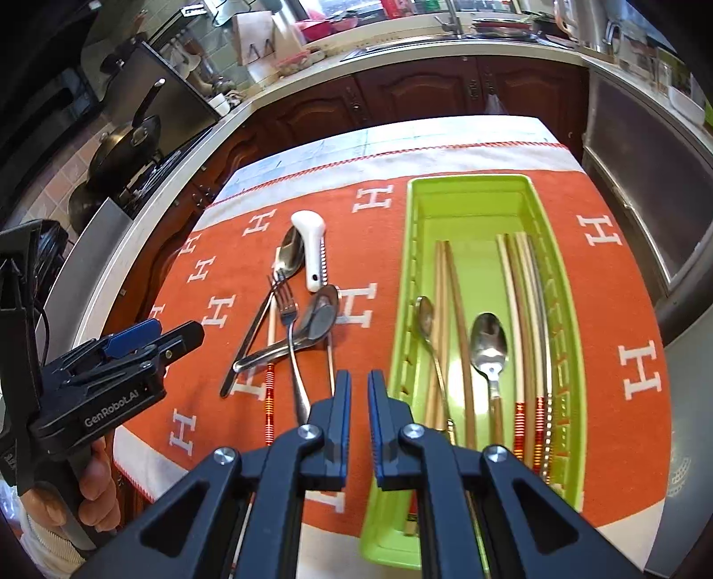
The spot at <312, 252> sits 11 inches from the camera.
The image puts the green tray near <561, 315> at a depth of 6 inches.
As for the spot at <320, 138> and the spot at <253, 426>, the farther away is the spot at <320, 138>.
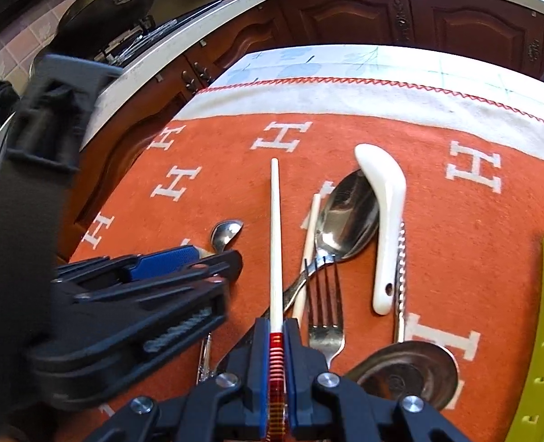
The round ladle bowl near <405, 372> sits 4 inches from the camera.
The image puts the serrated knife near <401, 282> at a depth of 6 inches.
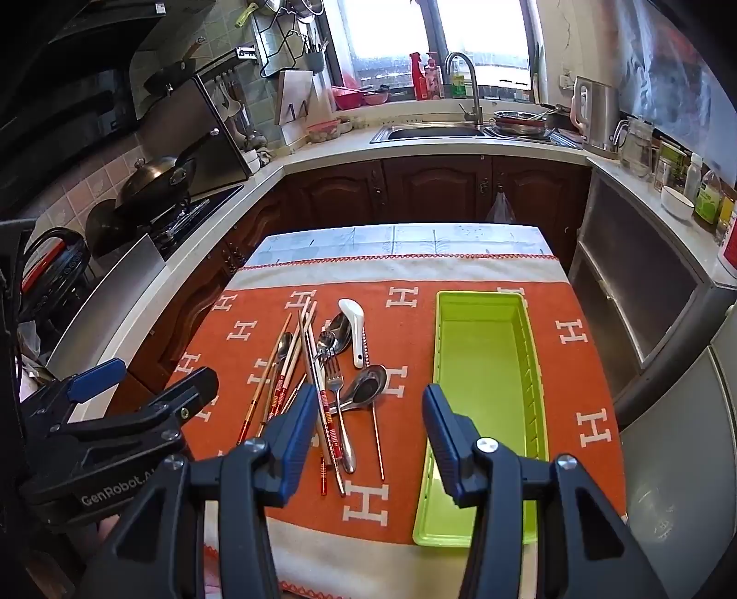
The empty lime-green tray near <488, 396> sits 12 inches from the camera.
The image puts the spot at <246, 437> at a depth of 12 inches.
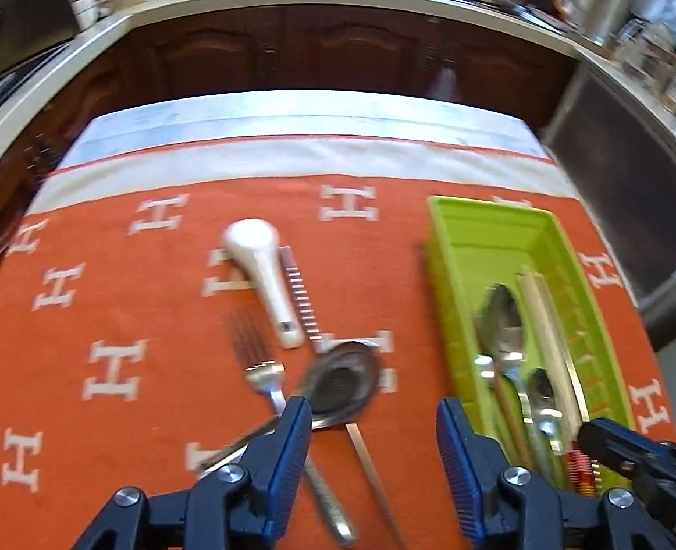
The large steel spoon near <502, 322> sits 9 inches from the camera.
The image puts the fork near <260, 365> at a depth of 9 inches.
